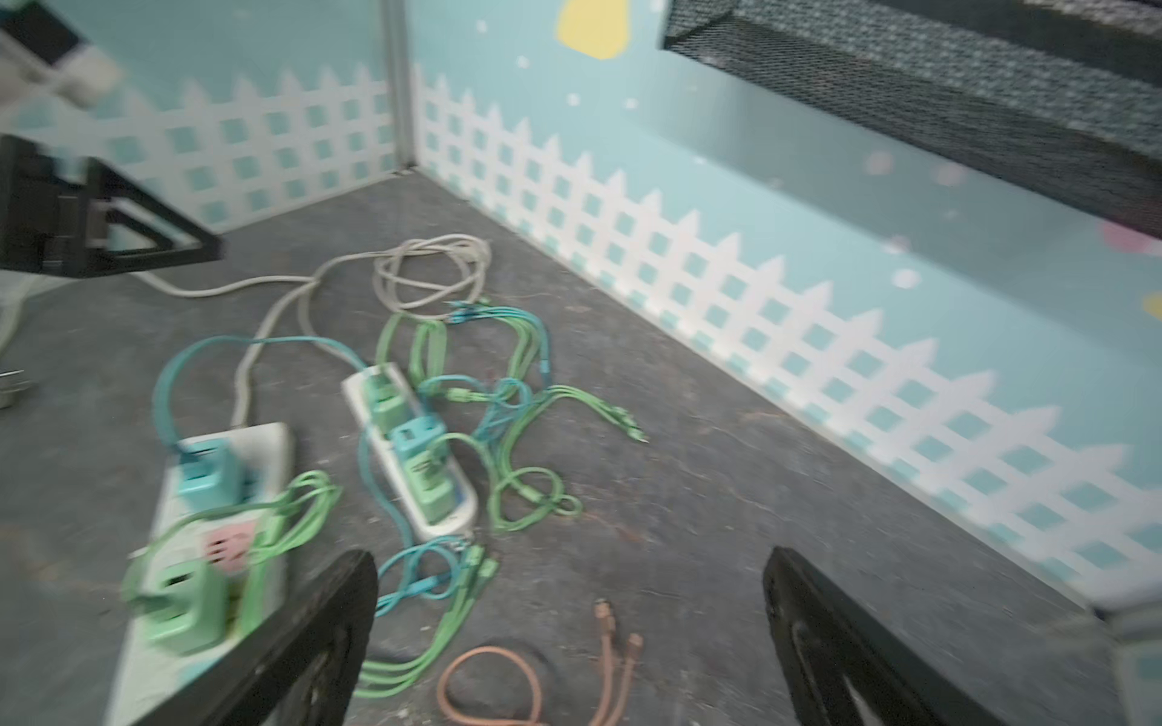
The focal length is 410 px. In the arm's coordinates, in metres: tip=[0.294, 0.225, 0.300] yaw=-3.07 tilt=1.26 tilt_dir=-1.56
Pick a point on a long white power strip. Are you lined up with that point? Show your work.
Long white power strip: at (155, 671)
Where the gripper would land if it went straight down: (488, 719)
Gap right in the picture ~ -0.212 m
Gap up in the picture ~ 0.017 m
Picture right, in the arm's axes = (cos(yaw), sin(yaw)) = (cos(-3.07), sin(-3.07)) = (-0.997, -0.072)
Picture up, in the arm's axes = (-sin(yaw), cos(yaw)) = (0.072, -0.997)
Move = gap right * picture right + gap up * picture up = -0.212 * (-0.997, -0.072) + 0.017 * (0.072, -0.997) = (0.213, -0.002) m
Target = tip + move = (0.294, 0.225) + (0.213, -0.002) = (0.507, 0.223) m
Distance to move = sqrt(0.213**2 + (-0.002)**2) = 0.213 m
Lined up (within 0.02 m)? 0.213 >= 0.02, so no
